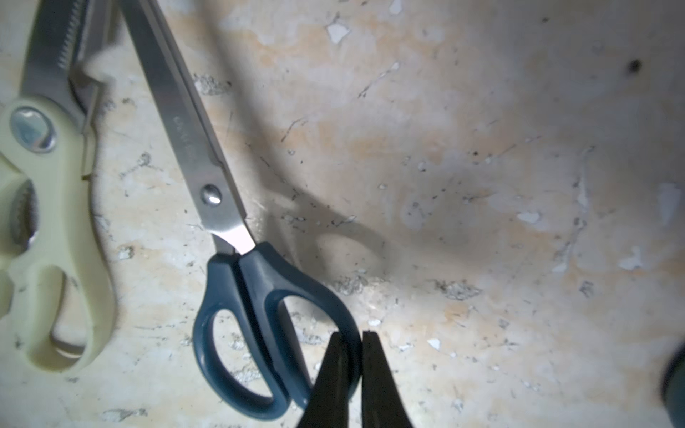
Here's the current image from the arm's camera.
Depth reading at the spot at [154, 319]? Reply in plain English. It's 11.9 cm away.
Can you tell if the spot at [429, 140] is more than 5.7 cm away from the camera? Yes.
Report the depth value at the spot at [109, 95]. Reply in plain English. Close to 9.2 cm.
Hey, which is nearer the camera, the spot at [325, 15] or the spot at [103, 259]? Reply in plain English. The spot at [325, 15], I think.
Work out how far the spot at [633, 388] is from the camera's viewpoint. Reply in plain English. The spot at [633, 388] sits about 13.6 cm away.
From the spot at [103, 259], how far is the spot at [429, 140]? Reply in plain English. Around 15.4 cm.
